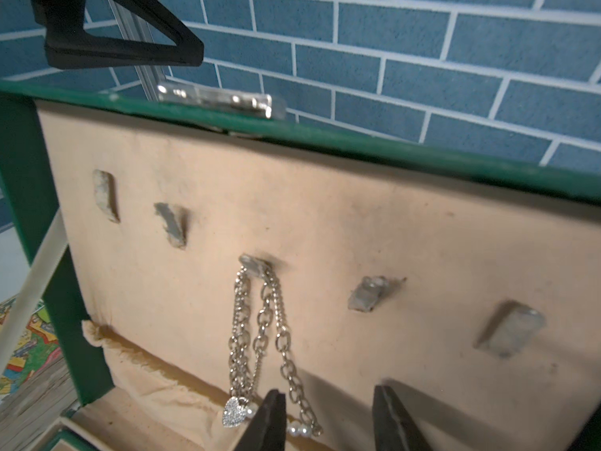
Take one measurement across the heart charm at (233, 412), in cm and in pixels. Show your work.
Physical size ≈ 1.3 cm
Opposite edges: (233, 427), (235, 397)
Size in the image = √((235 − 233)² + (427 − 397)²) = 30 px
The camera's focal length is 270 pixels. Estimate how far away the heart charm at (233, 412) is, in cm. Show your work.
Depth = focal length × physical size / size in the image = 270 × 1.3 / 30 = 11.7 cm
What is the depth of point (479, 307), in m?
0.073
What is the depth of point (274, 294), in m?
0.098
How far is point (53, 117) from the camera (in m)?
0.109
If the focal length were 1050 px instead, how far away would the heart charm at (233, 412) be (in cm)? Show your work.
Depth = focal length × physical size / size in the image = 1050 × 1.3 / 30 = 45.5 cm
